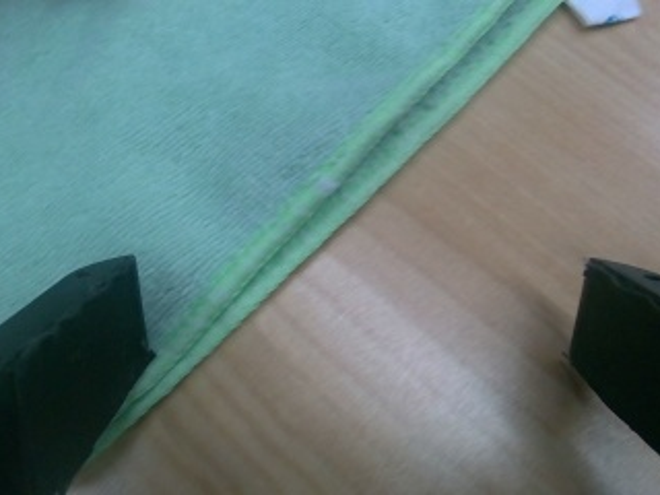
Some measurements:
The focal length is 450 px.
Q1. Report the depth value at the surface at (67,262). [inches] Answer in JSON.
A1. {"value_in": 3.8}

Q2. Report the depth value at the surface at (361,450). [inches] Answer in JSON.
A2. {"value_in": 3.6}

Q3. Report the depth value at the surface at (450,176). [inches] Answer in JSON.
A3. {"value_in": 4.7}

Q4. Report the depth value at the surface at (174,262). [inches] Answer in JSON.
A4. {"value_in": 4.0}

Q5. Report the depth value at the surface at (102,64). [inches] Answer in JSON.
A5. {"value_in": 4.8}

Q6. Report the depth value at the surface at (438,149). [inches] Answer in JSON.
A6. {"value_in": 4.8}

